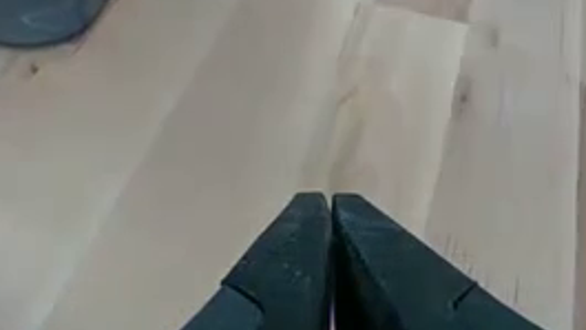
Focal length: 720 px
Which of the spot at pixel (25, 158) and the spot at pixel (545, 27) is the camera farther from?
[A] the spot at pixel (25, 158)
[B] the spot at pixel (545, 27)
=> [B]
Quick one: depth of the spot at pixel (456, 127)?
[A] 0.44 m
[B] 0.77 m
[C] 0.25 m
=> [C]
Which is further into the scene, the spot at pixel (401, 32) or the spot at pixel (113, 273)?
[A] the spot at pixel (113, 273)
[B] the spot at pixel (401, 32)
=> [B]
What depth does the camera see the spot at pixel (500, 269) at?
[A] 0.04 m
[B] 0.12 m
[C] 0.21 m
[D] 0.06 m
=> [C]
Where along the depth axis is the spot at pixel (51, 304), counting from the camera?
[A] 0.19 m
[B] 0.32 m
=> [A]
